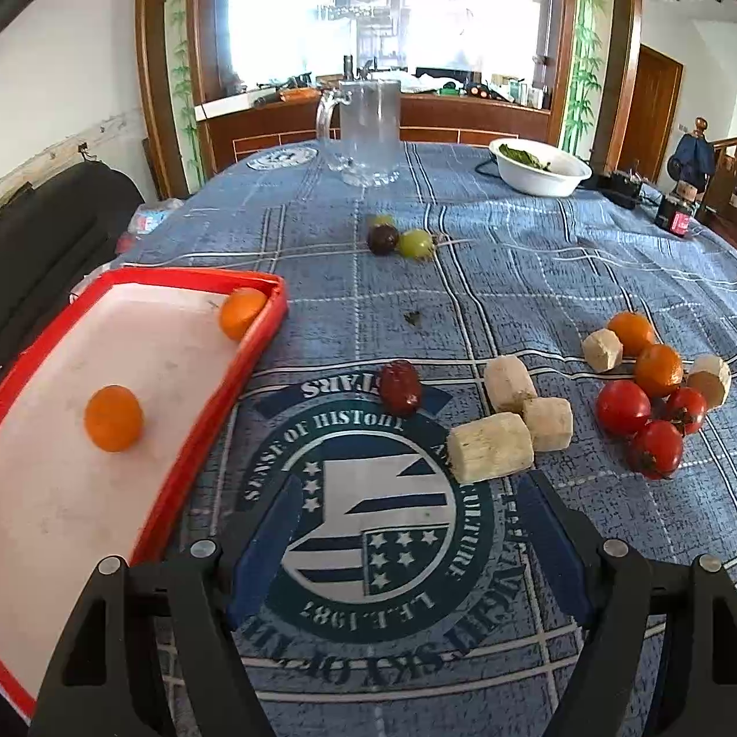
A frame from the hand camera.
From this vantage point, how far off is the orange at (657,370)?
About 7.3 inches from the camera.

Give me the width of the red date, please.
0.8 inches

